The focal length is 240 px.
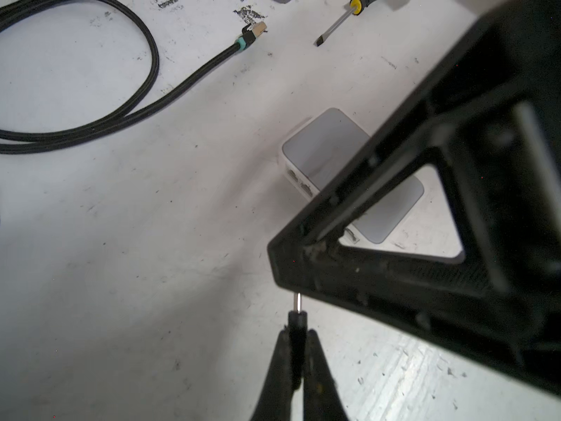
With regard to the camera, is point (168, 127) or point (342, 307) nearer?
point (342, 307)

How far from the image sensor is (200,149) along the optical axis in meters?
0.20

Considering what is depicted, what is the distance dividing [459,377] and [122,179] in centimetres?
27.2

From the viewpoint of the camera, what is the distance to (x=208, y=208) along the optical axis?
0.18 meters

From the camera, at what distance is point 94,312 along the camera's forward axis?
15.9cm

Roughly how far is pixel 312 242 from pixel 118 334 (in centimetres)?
14.9

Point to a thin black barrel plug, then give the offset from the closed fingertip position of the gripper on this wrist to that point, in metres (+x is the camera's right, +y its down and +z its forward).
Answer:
(296, 320), offset (0.001, -0.009, -0.002)

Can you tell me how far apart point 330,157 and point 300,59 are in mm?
131

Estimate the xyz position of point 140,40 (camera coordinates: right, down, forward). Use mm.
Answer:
(-140, -160, 244)

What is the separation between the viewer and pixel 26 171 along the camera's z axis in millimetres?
191

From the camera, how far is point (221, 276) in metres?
0.17

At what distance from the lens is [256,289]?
0.541ft

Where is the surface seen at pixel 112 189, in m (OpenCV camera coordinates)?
(-0.126, -0.015, 0.187)

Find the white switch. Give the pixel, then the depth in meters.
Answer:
(325, 146), 0.181 meters

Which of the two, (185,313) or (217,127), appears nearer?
(185,313)

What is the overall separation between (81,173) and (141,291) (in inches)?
4.00

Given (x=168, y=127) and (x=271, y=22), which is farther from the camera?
(x=271, y=22)

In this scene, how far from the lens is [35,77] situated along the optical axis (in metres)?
0.22

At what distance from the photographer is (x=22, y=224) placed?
17.7cm
